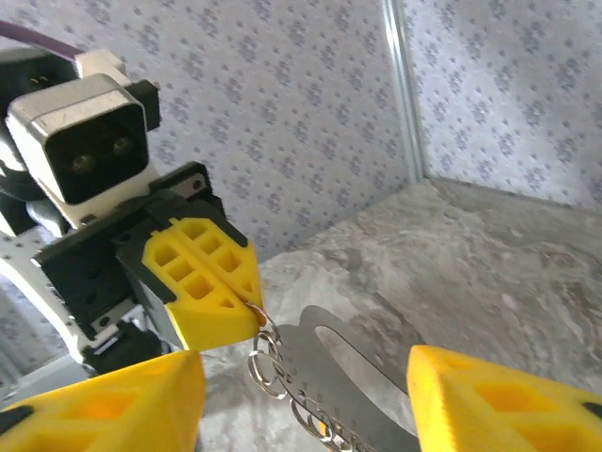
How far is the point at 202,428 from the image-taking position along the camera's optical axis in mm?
478

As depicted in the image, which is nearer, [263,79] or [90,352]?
[90,352]

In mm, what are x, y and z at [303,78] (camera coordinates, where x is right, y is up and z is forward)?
(2, 326, 807)

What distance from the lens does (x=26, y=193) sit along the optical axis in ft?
0.77

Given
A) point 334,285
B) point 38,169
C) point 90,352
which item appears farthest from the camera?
point 334,285

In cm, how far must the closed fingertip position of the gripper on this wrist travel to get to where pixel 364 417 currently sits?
9.2

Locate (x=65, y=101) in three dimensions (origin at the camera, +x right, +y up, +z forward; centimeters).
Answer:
(-9.0, 4.7, 13.7)

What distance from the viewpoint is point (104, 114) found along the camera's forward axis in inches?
5.49

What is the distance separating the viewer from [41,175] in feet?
0.49

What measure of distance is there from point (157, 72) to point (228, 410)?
59.4 centimetres

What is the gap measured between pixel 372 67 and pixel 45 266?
0.86 metres

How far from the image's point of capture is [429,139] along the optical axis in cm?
94.1

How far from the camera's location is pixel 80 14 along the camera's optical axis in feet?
2.01

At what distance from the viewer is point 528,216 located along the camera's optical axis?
2.215ft

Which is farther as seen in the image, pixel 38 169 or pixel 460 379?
pixel 38 169

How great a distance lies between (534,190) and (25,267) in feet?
2.84

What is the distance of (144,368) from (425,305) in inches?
20.87

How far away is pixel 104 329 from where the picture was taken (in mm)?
201

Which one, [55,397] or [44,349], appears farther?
[44,349]

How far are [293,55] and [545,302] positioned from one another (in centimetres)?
65.3

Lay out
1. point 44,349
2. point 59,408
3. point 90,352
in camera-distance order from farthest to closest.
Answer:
point 44,349 > point 90,352 > point 59,408

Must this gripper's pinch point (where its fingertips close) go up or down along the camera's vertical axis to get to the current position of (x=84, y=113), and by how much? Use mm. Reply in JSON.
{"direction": "up", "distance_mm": 78}

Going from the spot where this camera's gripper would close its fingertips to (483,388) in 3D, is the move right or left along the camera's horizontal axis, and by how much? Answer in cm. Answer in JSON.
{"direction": "right", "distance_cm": 3.4}

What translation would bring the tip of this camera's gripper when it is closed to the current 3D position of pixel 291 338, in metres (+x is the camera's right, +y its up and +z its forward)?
(-0.006, -0.016, 0.076)

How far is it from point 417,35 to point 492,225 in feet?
1.53

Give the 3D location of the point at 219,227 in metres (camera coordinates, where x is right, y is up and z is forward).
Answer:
(-0.041, 0.000, 0.182)

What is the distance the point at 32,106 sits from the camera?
13.2cm
